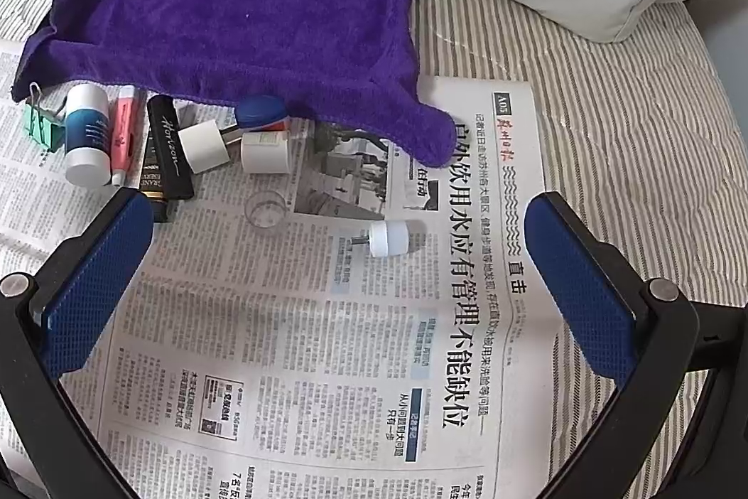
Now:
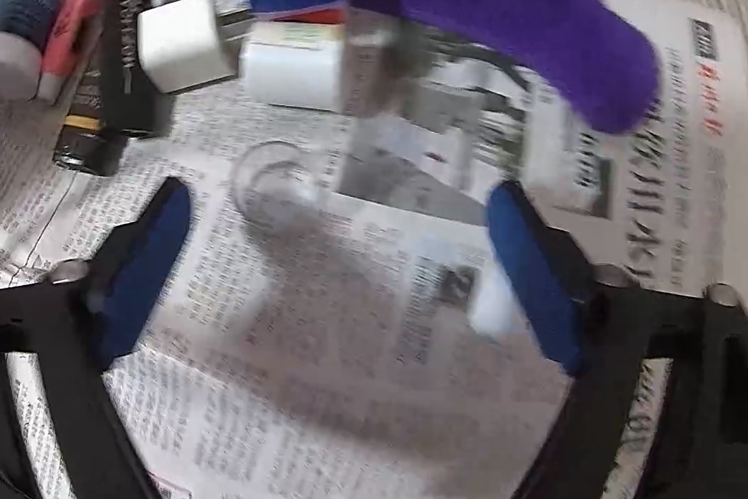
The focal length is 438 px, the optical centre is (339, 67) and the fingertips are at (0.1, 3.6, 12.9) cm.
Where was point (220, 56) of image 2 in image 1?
[226, 152]
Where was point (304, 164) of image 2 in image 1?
[277, 201]
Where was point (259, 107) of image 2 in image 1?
[248, 176]
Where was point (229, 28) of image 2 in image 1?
[226, 136]
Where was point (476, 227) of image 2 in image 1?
[364, 221]
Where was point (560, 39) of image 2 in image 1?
[397, 128]
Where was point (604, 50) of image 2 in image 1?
[420, 127]
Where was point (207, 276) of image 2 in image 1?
[237, 261]
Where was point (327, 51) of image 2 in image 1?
[282, 145]
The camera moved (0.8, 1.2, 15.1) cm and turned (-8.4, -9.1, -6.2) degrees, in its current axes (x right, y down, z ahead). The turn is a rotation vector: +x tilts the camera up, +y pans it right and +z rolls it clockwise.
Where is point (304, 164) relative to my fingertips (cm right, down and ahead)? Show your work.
In image 1: (277, 201)
Lens distortion: too large to triangulate
Estimated depth ≈ 14.3 cm
Right of the camera = (x - centre x) * depth / focal length = (304 - 339) * 14.3 / 438 = -1.1 cm
Down from the camera = (y - centre y) * depth / focal length = (164 - 67) * 14.3 / 438 = 3.2 cm
From the fingertips = (right, down, depth) - fingertips = (-1.1, 3.2, 14.3) - (0.1, 3.6, 12.9) = (-1.2, -0.4, 1.4) cm
Between the fingers? maybe
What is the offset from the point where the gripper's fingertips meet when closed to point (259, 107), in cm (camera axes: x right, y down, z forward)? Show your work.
In image 1: (248, 176)
Lens distortion: too large to triangulate
Estimated depth ≈ 15.6 cm
Right of the camera = (x - centre x) * depth / focal length = (259 - 339) * 15.6 / 438 = -2.8 cm
Down from the camera = (y - centre y) * depth / focal length = (107 - 67) * 15.6 / 438 = 1.4 cm
From the fingertips = (right, down, depth) - fingertips = (-2.8, 1.4, 15.6) - (0.1, 3.6, 12.9) = (-2.9, -2.2, 2.7) cm
Between the fingers? no
